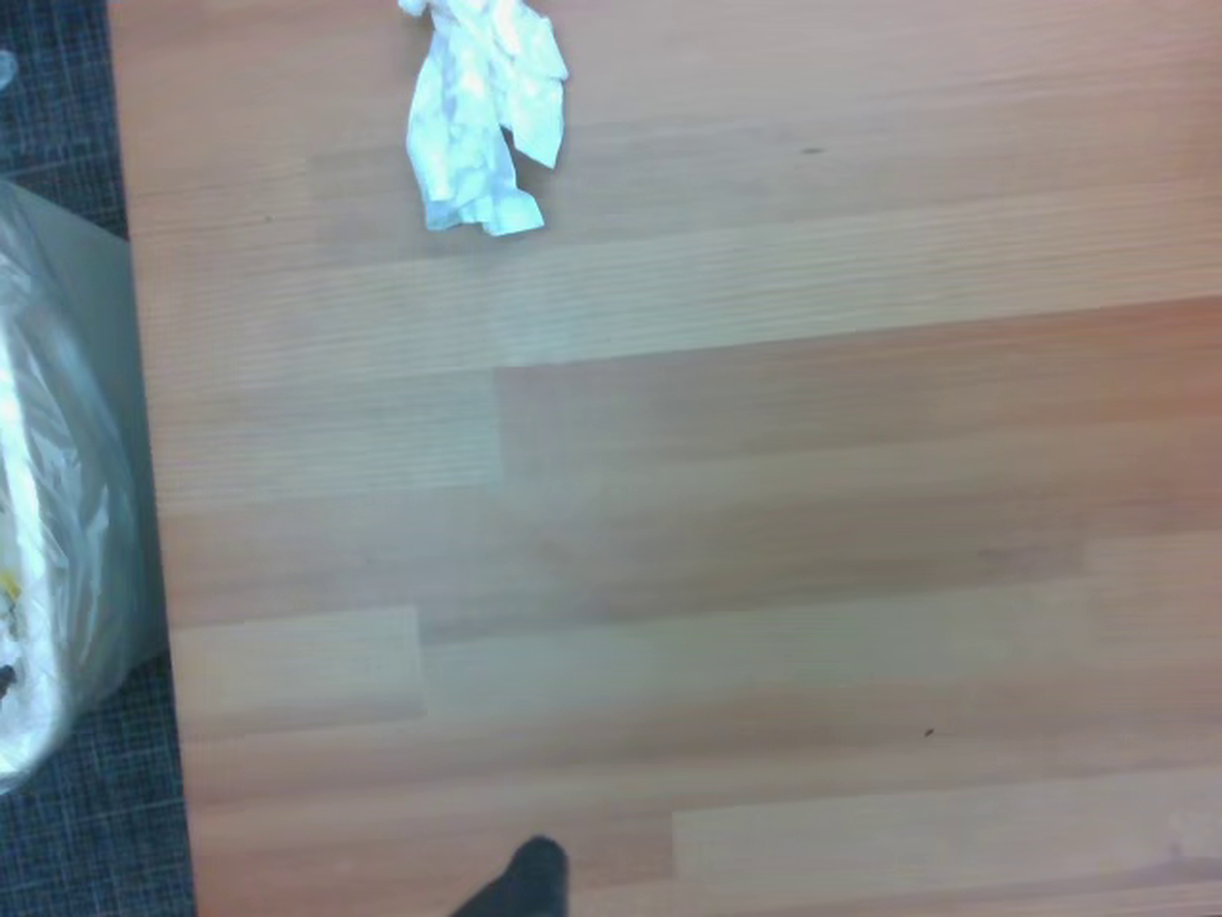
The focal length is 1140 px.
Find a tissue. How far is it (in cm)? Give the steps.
Location: (482, 117)
Endpoints: (409, 118), (564, 118)
Size in the image = 564 - 409 = 155 px
Real size ≈ 5.7 cm
Distance from the camera = focal length · real size / size in the image = 1140 · 5.7 / 155 = 41.9 cm
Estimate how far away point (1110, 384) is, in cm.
43.2
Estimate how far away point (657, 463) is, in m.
0.43
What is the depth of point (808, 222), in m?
0.43
